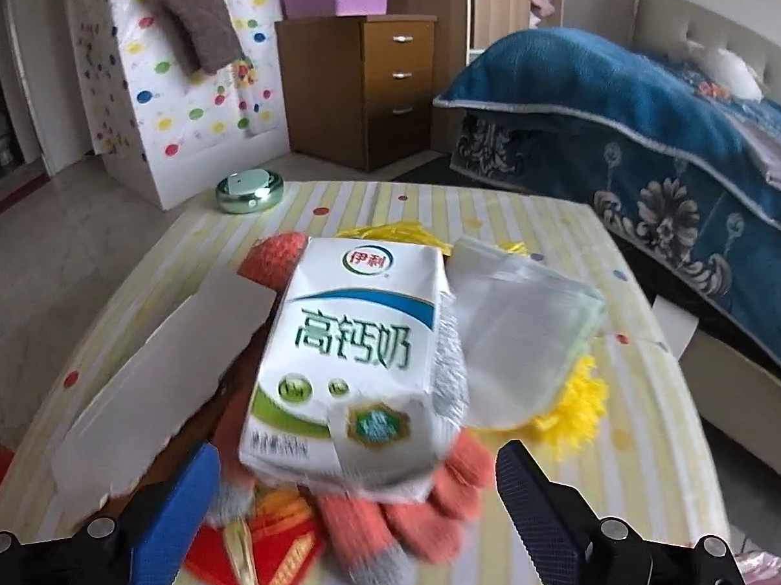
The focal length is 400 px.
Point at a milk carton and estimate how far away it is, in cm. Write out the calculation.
Location: (360, 393)
Edge pixels: (264, 350), (465, 386)
Span in the image = sqrt((465 - 264)^2 + (386 - 350)^2) = 204 px
Real span: about 7.6 cm
Distance from the camera = focal length * real span / span in the image = 400 * 7.6 / 204 = 14.9 cm
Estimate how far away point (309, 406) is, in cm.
13.5
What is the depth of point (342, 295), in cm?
16.1
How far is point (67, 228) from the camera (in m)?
1.33
